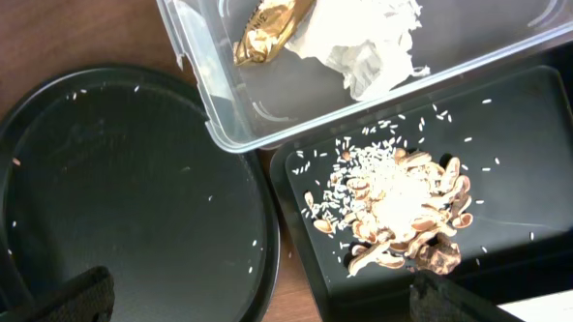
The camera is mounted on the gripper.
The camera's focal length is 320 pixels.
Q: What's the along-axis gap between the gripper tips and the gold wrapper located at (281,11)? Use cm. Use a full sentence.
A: For the fingertips to be even with the gold wrapper located at (281,11), the arm must advance 24.1 cm.
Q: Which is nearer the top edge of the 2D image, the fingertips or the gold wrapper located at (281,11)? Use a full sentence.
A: The gold wrapper located at (281,11) is closer to the top edge than the fingertips.
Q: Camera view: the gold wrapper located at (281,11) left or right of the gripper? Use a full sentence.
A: Relative to the gripper, the gold wrapper located at (281,11) is on the right.
